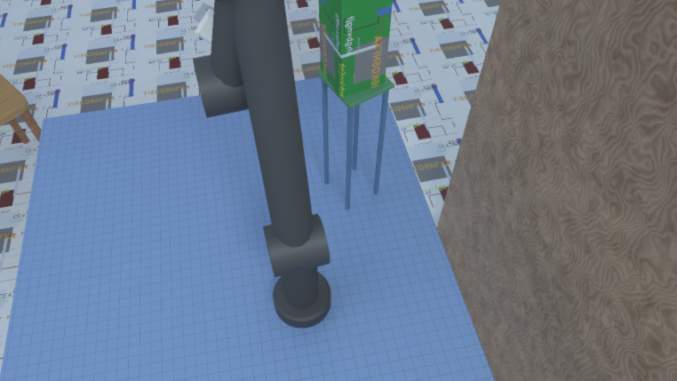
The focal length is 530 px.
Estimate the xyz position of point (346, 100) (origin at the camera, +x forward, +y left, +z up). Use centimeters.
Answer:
(76.8, -1.0, 12.9)

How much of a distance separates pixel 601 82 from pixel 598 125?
2.85 inches

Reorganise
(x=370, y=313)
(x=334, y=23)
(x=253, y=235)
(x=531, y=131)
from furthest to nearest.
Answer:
1. (x=531, y=131)
2. (x=253, y=235)
3. (x=370, y=313)
4. (x=334, y=23)

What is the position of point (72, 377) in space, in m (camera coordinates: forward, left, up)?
(0.801, 0.408, -0.286)

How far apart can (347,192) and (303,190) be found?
0.301 meters

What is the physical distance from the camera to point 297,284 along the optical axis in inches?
30.20

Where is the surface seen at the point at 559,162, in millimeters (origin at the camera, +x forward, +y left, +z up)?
(1042, -422, 55)

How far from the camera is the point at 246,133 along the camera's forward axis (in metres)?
1.101

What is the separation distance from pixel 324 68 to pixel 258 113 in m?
0.253

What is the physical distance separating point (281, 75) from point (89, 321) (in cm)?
57.3

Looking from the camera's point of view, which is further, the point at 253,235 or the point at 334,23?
the point at 253,235

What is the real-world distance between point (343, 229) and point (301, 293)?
20.0cm

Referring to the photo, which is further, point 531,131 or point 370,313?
point 531,131

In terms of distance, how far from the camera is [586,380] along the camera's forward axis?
3.538ft

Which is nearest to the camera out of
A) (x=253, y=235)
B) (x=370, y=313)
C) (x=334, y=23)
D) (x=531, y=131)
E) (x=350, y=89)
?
(x=334, y=23)

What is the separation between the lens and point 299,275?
74.6cm

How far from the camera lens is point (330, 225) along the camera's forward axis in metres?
0.968

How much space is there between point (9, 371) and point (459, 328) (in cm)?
70.5

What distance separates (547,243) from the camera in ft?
3.736

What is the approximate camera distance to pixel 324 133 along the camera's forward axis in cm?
90.8

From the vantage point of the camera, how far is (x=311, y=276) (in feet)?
2.506

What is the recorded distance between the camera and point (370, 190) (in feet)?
3.329
